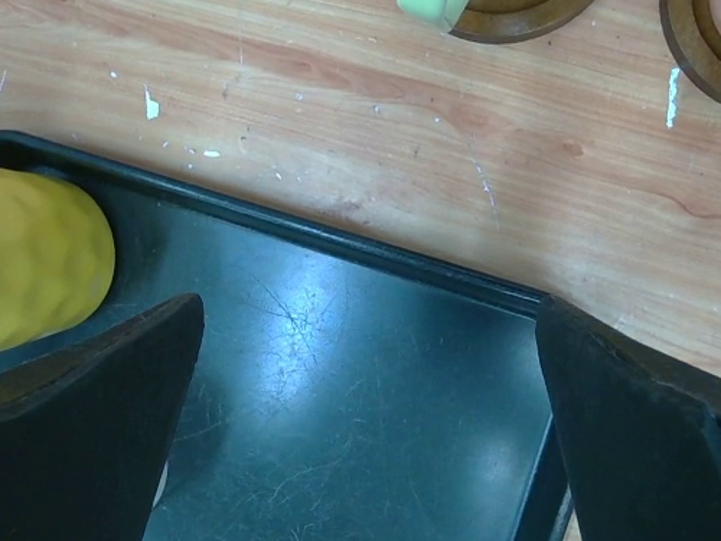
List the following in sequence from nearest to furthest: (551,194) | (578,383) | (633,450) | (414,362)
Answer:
(633,450)
(578,383)
(551,194)
(414,362)

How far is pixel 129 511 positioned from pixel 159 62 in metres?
0.24

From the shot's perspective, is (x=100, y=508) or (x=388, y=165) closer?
(x=100, y=508)

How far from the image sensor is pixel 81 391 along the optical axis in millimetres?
96

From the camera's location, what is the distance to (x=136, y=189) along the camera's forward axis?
296mm

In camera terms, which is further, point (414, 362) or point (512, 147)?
point (414, 362)

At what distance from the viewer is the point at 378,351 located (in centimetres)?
27.5

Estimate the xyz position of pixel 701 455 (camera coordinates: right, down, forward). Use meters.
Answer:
(0.044, 0.024, 0.071)

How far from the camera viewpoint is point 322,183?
27.5cm

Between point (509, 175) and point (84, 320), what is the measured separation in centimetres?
23.5

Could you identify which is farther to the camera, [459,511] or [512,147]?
[459,511]

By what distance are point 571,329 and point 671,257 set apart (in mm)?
152

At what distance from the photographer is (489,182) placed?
25.6cm

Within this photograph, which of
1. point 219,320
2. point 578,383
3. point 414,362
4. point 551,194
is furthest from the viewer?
point 219,320

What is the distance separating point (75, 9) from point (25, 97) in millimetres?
56

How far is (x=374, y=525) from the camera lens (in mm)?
285

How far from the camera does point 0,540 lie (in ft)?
0.26

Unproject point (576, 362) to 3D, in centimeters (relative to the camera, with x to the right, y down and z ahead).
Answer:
(4.6, 2.0, 11.9)

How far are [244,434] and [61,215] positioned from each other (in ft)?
0.46

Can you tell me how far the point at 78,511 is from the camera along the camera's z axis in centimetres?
9.7

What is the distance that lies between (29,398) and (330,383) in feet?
0.67

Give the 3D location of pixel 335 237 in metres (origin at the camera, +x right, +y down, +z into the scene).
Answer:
(-0.011, -0.015, 0.252)

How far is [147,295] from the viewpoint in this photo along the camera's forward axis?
301 mm
